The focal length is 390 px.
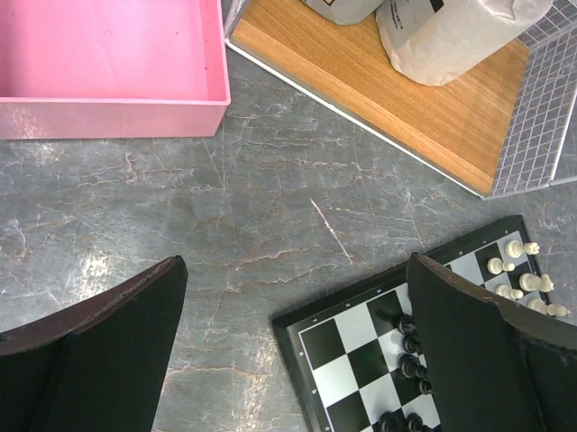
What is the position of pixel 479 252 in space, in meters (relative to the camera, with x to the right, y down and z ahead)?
(0.186, 0.036, 0.372)

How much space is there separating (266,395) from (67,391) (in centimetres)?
26.1

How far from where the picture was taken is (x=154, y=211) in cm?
29.9

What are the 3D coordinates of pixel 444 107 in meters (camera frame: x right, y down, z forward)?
(0.156, -0.109, 0.384)

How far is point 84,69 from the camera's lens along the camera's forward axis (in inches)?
11.50

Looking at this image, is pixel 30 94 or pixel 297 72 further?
pixel 297 72

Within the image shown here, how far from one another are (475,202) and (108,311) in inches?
15.34

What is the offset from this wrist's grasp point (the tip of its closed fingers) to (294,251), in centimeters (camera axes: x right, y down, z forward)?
(0.2, 1.1, 18.1)

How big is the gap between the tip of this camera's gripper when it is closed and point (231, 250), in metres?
0.172

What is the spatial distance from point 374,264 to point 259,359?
131 mm

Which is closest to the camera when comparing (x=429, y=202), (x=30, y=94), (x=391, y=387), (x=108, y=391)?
(x=108, y=391)

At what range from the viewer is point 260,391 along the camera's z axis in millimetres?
308

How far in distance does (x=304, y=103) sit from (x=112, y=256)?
203 millimetres

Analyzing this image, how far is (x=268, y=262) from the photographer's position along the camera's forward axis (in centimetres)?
32.2

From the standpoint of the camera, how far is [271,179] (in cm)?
33.2

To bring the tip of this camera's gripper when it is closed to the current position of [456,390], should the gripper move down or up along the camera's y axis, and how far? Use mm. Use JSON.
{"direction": "down", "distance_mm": 28}

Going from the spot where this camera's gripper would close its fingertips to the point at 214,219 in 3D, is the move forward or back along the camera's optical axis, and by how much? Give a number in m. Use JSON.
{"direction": "forward", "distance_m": 0.163}

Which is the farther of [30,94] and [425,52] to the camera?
[425,52]

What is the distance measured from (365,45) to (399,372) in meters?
0.298

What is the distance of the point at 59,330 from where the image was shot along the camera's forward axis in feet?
0.261

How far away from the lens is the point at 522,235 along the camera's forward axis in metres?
0.392

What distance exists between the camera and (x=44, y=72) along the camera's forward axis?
0.284 metres

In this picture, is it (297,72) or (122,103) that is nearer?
(122,103)

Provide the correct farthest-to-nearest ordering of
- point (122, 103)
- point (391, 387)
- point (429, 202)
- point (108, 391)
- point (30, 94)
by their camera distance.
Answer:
1. point (429, 202)
2. point (391, 387)
3. point (30, 94)
4. point (122, 103)
5. point (108, 391)

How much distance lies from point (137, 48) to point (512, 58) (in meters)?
0.388

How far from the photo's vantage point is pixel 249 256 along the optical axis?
318 millimetres

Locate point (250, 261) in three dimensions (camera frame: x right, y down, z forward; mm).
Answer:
(-31, 37, 318)
